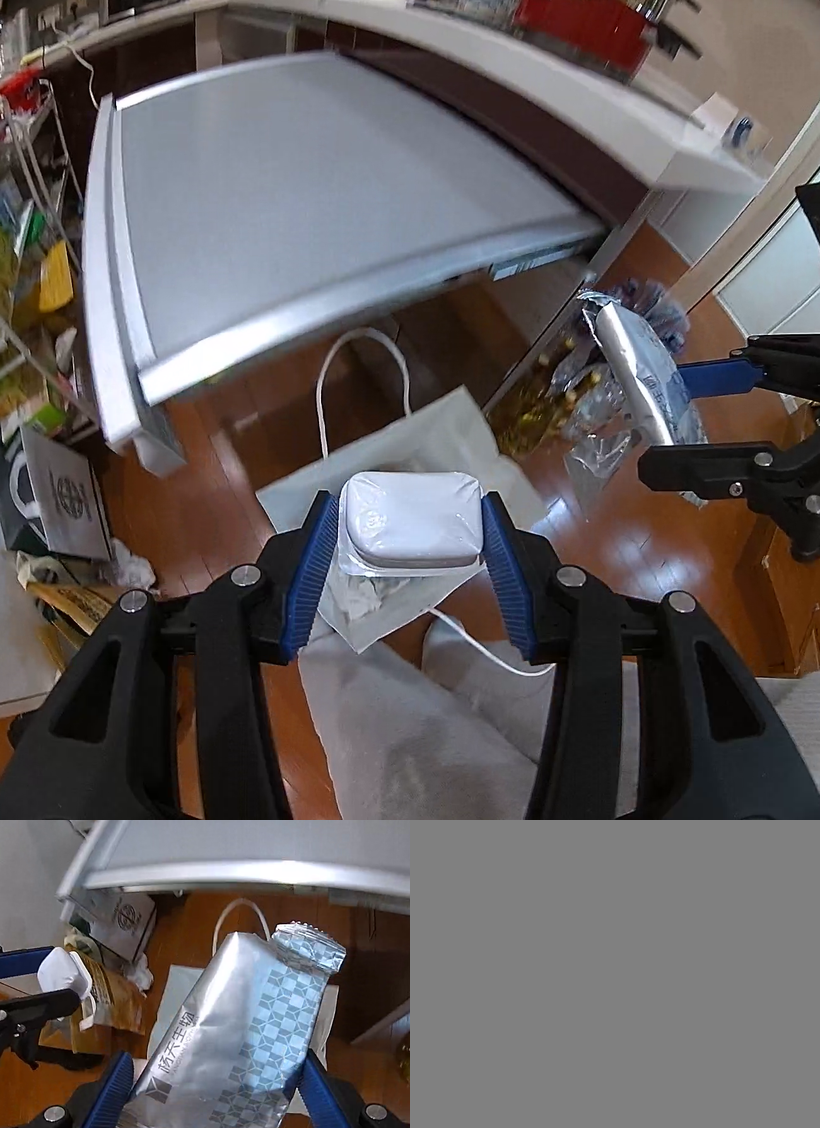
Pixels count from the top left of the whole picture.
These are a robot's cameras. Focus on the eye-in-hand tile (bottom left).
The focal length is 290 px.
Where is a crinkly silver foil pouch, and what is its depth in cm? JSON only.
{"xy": [230, 1045], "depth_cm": 10.8}
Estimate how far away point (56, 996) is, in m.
0.145
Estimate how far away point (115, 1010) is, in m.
0.824
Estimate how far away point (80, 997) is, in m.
0.161
